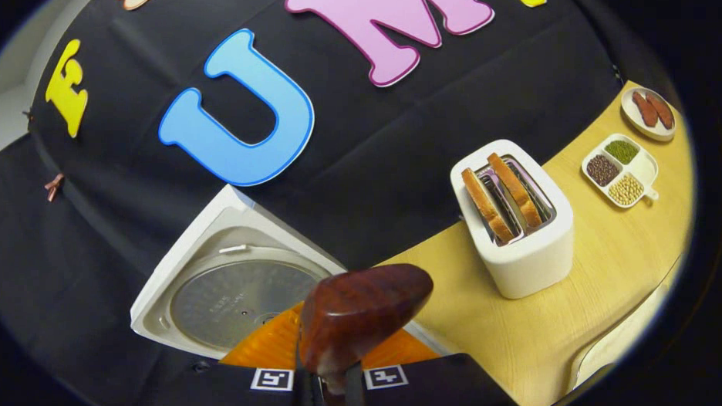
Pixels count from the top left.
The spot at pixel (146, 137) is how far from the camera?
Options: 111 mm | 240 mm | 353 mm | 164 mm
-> 353 mm
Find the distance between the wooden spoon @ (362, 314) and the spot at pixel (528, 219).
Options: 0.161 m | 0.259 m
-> 0.259 m
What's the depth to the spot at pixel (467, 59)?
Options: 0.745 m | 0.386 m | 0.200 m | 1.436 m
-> 0.386 m
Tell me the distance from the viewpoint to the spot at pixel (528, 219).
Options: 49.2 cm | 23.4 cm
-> 23.4 cm
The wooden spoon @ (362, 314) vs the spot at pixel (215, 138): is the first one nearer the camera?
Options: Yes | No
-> Yes
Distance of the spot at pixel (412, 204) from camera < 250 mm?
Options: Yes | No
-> No
